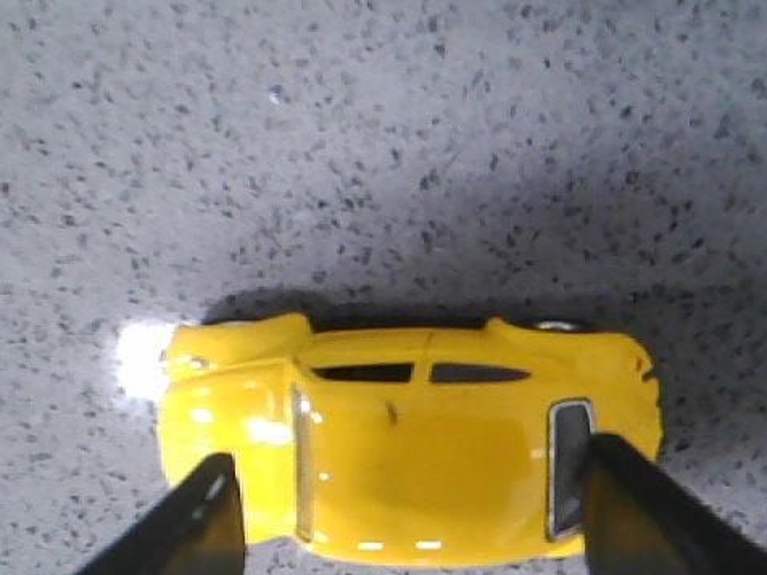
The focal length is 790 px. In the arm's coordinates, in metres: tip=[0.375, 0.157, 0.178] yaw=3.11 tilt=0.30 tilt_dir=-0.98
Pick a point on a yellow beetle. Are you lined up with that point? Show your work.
Yellow beetle: pixel (408, 446)
Spot straight below the gripper: (449, 451)
Error right in the image ≈ -0.007 m
Error up in the image ≈ 0.001 m
Image right, in the arm's axes = (cos(yaw), sin(yaw)) = (cos(3.11), sin(3.11)) = (-1.000, 0.032)
Image up, in the arm's axes = (-sin(yaw), cos(yaw)) = (-0.032, -1.000)
Move = error right * image right + error up * image up = -0.007 * (-1.000, 0.032) + 0.001 * (-0.032, -1.000) = (0.007, -0.001) m
Goal = tip + move = (0.375, 0.157) + (0.007, -0.001) = (0.382, 0.156) m
Distance to move = sqrt(0.007^2 + (-0.001)^2) = 0.007 m
Lined up (within 0.02 m)? 0.007 < 0.02, so yes
